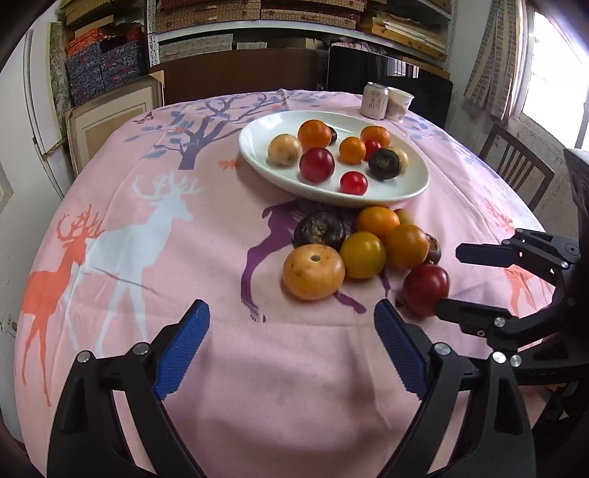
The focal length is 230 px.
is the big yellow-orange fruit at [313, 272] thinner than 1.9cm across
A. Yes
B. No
B
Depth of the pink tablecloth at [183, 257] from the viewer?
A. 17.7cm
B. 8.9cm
A
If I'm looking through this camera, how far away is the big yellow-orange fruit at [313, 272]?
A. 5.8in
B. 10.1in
A
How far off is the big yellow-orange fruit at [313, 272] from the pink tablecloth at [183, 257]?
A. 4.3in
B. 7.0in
A
